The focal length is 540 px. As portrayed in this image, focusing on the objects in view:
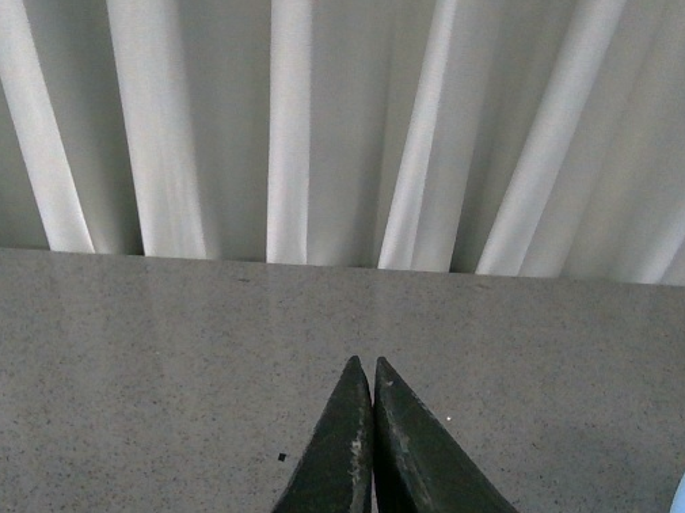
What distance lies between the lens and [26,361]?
1.596 feet

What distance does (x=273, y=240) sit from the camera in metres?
0.645

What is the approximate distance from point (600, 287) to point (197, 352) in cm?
47.0

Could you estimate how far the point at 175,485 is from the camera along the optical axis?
388 millimetres

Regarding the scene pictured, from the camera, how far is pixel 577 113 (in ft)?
1.754

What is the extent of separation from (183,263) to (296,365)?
22.6cm

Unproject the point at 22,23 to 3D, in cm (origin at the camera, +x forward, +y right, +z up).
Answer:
(48.7, -30.0, 21.8)

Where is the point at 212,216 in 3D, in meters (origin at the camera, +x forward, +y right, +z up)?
(0.635, -0.155, 0.047)

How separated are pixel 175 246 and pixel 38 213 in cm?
18.2

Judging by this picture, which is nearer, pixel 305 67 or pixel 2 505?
pixel 2 505

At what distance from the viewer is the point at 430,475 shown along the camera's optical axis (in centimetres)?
6.9

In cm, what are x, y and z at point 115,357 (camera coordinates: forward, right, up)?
(49.9, -21.5, -9.6)

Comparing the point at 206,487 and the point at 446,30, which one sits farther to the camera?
the point at 446,30

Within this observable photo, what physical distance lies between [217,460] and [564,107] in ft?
1.466

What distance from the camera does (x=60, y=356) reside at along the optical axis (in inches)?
19.54

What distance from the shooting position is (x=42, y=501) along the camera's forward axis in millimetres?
367

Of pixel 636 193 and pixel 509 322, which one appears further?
pixel 636 193

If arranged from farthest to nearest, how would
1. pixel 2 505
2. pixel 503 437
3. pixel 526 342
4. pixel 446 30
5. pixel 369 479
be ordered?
pixel 526 342
pixel 446 30
pixel 503 437
pixel 2 505
pixel 369 479

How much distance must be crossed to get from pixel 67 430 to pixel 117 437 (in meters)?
0.043

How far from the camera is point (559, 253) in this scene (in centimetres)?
65.6

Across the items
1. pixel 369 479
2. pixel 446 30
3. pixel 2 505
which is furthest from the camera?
pixel 446 30

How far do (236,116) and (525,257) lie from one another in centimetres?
37.5

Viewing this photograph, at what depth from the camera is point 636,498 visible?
0.409 m
